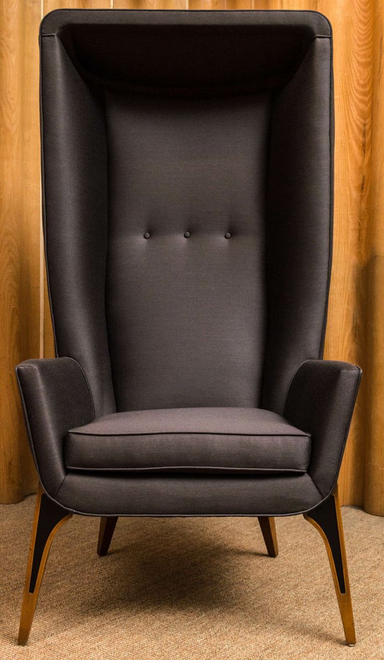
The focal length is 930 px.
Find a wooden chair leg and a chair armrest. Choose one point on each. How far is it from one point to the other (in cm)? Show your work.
Wooden chair leg: at (39, 555), depth ≈ 188.3 cm
Chair armrest: at (323, 414), depth ≈ 190.0 cm
Gap in the image plane ≈ 64.8 cm
Depth gap = 190.0 − 188.3 = 1.7 cm
Distance = √(gap in the image plane² + depth gap²) = √(64.8² + 1.7²) = 64.8 cm
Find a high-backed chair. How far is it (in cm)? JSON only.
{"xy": [188, 278], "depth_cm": 243.1}
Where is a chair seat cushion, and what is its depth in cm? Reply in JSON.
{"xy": [189, 441], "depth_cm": 186.2}
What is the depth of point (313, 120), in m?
2.20
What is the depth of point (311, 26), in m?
2.21
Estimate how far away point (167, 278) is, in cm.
242.9
